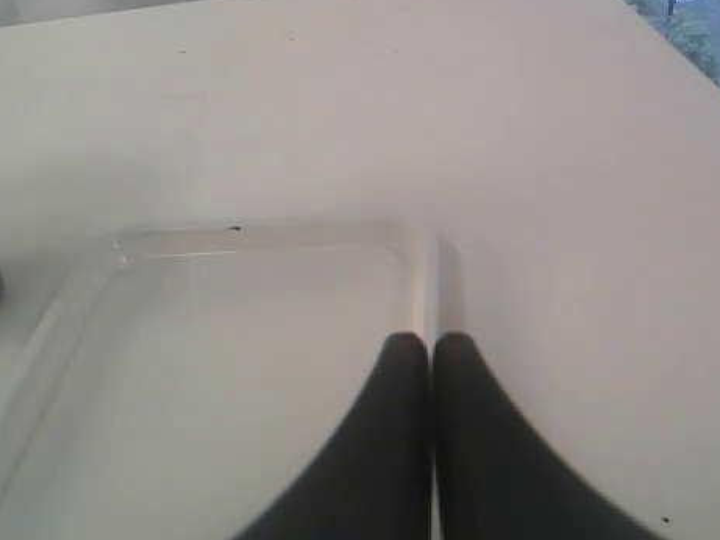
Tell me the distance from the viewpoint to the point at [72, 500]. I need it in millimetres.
311
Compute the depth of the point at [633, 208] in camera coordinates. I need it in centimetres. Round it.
42
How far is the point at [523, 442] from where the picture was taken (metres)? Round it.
0.09
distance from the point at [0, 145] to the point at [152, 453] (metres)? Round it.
0.31
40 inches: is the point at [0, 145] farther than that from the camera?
No
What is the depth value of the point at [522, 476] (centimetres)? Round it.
8
